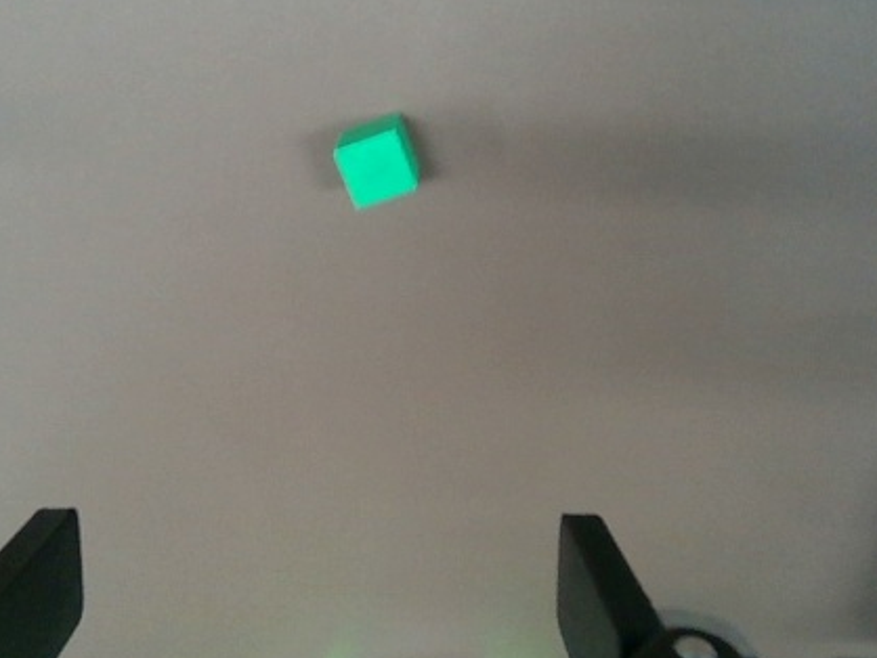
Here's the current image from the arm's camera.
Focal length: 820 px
- What planar nudge makes the fingers point straight at the green cube at (374, 154)?
(A) right 1.0cm / up 9.4cm
(B) right 1.0cm / down 9.4cm
- A
- depth of the green cube at (374, 154)
(A) 94.2cm
(B) 454.7cm
(C) 206.9cm
(D) 42.8cm
- D
